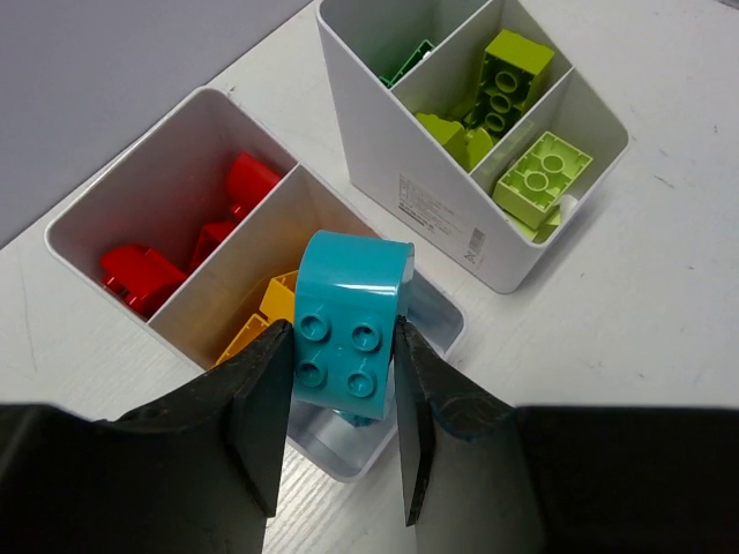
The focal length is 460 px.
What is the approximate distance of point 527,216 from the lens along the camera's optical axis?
257 millimetres

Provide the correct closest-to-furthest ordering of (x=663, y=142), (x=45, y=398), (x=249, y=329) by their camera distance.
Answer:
(x=249, y=329) < (x=45, y=398) < (x=663, y=142)

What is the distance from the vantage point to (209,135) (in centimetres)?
20.7

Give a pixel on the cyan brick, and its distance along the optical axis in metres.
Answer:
(348, 316), 0.136 metres

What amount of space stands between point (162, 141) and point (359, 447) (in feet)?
0.612

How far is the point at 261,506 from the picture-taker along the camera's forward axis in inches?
3.81

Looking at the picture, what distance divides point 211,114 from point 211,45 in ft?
0.664

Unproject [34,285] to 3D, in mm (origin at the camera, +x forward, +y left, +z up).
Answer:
(315, 230, -3)

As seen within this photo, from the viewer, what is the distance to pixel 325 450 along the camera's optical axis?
0.765 ft

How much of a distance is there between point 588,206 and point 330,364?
249mm

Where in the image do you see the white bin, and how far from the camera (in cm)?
(126, 165), 18.3 cm

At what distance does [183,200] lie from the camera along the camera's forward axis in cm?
21.7

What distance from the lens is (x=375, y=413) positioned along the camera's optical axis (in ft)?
0.477

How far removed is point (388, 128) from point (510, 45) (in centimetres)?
8.0

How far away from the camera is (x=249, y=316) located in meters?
0.241

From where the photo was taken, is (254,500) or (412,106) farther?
(412,106)

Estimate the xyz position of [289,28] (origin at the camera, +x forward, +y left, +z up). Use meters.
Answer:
(0.395, 0.063, 0.222)

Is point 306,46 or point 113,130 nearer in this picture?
point 113,130

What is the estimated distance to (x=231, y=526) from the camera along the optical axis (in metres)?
0.078
